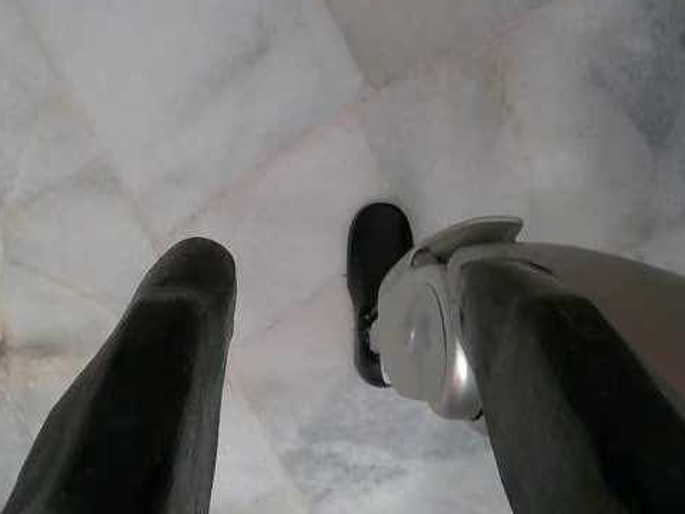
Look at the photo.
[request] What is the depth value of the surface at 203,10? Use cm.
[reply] The camera is 61.3cm from the surface at 203,10.
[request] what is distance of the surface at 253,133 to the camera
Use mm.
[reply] Maybe 626mm.
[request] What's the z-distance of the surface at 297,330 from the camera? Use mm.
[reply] Roughly 644mm.
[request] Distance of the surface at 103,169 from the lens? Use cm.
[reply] Roughly 62.5cm from the viewpoint.
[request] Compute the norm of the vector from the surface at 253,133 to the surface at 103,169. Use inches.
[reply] I get 6.8in.
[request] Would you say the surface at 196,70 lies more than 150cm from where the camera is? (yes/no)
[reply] No
